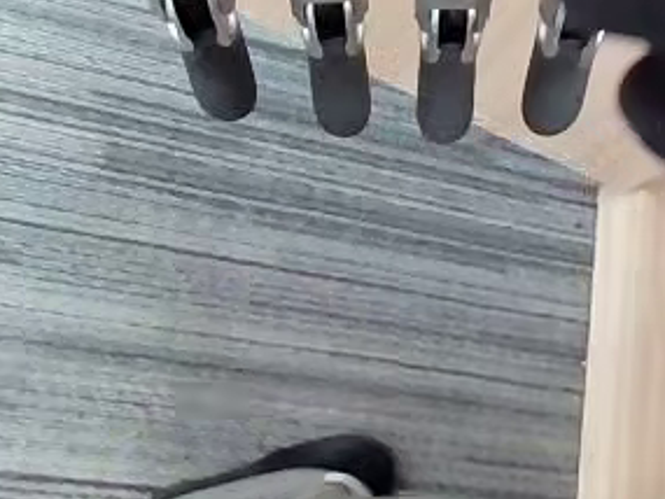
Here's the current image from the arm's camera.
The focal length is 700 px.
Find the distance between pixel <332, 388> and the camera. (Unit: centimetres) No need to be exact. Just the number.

58

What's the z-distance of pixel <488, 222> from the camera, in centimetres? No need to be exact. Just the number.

62

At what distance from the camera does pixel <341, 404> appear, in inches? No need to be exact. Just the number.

23

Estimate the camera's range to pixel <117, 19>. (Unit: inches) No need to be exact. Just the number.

24

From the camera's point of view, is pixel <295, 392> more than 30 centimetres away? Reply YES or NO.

YES

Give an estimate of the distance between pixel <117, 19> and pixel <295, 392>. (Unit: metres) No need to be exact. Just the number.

0.33

